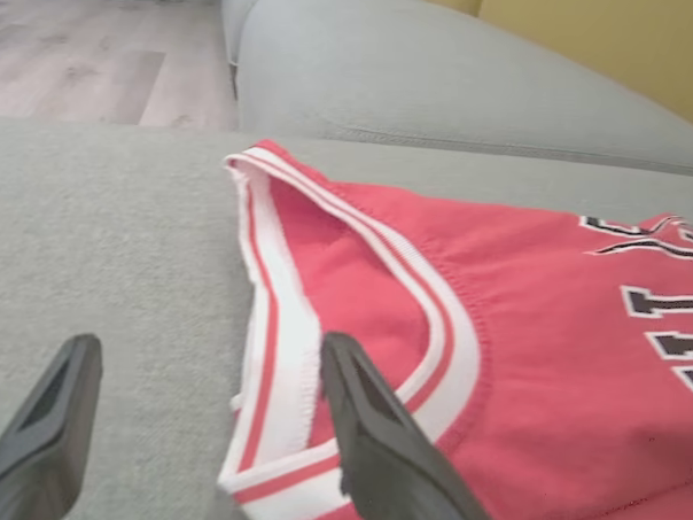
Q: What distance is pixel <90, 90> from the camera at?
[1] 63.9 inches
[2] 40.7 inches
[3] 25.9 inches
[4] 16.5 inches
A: 1
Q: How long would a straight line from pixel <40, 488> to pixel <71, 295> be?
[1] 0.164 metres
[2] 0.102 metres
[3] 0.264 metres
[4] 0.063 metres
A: 1
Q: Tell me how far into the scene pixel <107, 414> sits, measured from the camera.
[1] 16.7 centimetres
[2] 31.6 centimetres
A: 1
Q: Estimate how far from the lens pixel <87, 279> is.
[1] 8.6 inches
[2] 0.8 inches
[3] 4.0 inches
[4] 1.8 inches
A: 1
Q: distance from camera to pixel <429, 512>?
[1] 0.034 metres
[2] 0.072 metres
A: 2
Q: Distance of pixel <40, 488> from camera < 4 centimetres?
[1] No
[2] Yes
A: 1
